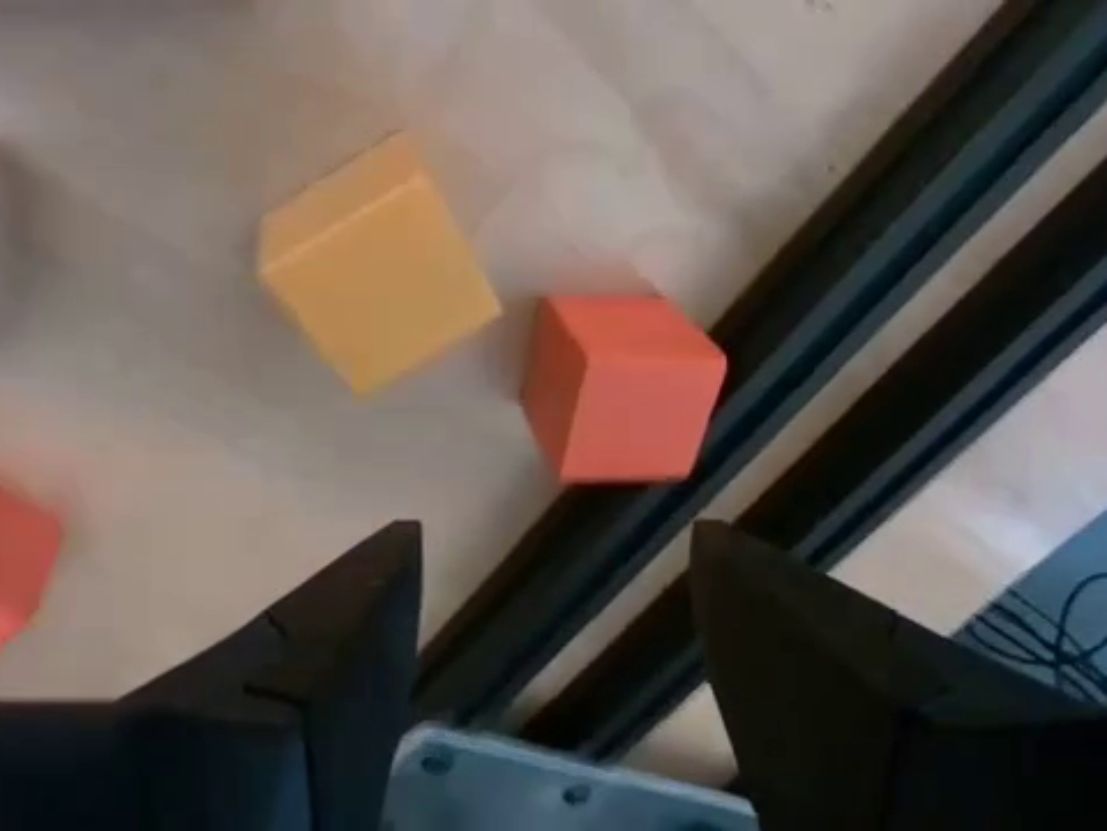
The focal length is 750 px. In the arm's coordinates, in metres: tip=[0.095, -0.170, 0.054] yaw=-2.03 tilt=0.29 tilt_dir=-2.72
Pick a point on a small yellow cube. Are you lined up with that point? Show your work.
Small yellow cube: at (372, 275)
Where the gripper would land: (462, 346)
Offset right in the image ≈ -0.020 m
Offset up in the image ≈ 0.029 m
Image right, in the arm's axes = (cos(yaw), sin(yaw)) = (cos(-2.03), sin(-2.03)) = (-0.443, -0.896)
Image up, in the arm's axes = (-sin(yaw), cos(yaw)) = (0.896, -0.443)
Move = offset right · image right + offset up · image up = -0.020 · (-0.443, -0.896) + 0.029 · (0.896, -0.443) = (0.035, 0.005) m
Goal = tip + move = (0.095, -0.170) + (0.035, 0.005) = (0.130, -0.165) m
Length of the move = √(0.035² + 0.005²) = 0.035 m
Lined up (within 0.02 m)? 0.035 ≥ 0.02, so no
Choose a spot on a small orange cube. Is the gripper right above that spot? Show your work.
Small orange cube: at (628, 368)
Where the gripper would land: (462, 346)
Offset right in the image ≈ 0.027 m
Offset up in the image ≈ 0.006 m (as if seen from straight overhead; perspective puts the point's pixel below the landing spot)
Image right, in the arm's axes = (cos(yaw), sin(yaw)) = (cos(-2.03), sin(-2.03)) = (-0.443, -0.896)
Image up, in the arm's axes = (-sin(yaw), cos(yaw)) = (0.896, -0.443)
Move = offset right · image right + offset up · image up = 0.027 · (-0.443, -0.896) + 0.006 · (0.896, -0.443) = (-0.007, -0.027) m
Goal = tip + move = (0.095, -0.170) + (-0.007, -0.027) = (0.088, -0.197) m
Length of the move = √((-0.007)² + (-0.027)²) = 0.028 m
Lined up (within 0.02 m)? 0.028 ≥ 0.02, so no
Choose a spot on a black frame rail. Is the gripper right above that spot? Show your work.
Black frame rail: at (1052, 54)
Where the gripper would land: (462, 346)
Offset right in the image ≈ 0.115 m
Offset up in the image ≈ 0.059 m
Image right, in the arm's axes = (cos(yaw), sin(yaw)) = (cos(-2.03), sin(-2.03)) = (-0.443, -0.896)
Image up, in the arm's axes = (-sin(yaw), cos(yaw)) = (0.896, -0.443)
Move = offset right · image right + offset up · image up = 0.115 · (-0.443, -0.896) + 0.059 · (0.896, -0.443) = (0.002, -0.129) m
Goal = tip + move = (0.095, -0.170) + (0.002, -0.129) = (0.097, -0.299) m
Length of the move = √(0.002² + (-0.129)²) = 0.129 m
Lined up (within 0.02 m)? 0.129 ≥ 0.02, so no
